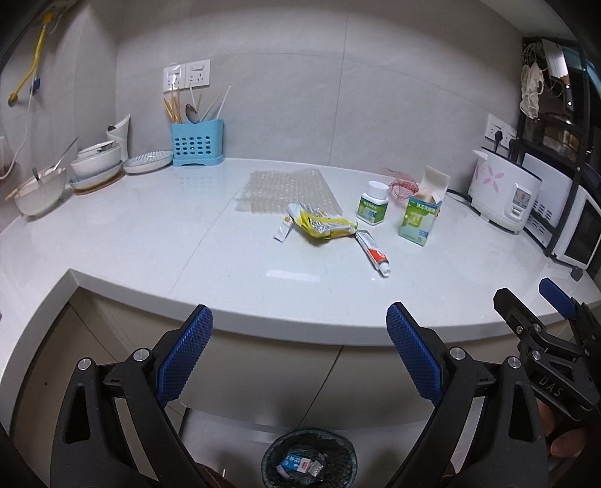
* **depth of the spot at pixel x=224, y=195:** 0.43 meters
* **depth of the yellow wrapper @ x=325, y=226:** 0.32 meters
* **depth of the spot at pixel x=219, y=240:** 0.31 meters
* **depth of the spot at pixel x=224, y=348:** 0.29 meters
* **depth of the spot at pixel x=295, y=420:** 0.55 meters
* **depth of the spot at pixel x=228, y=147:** 0.63 meters
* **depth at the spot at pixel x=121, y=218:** 0.34 meters
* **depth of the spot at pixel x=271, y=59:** 0.47 meters
